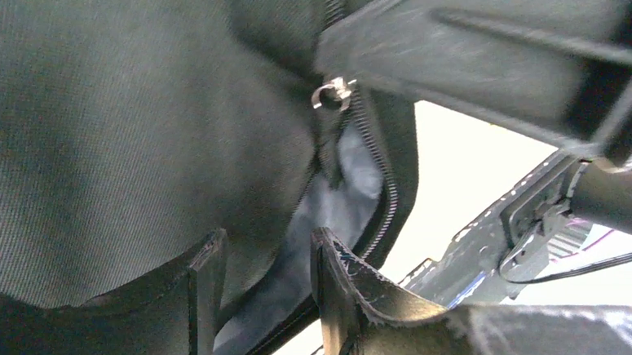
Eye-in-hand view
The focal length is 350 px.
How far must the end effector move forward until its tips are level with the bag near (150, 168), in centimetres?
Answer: 3.2
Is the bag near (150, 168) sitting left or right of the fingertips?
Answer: left
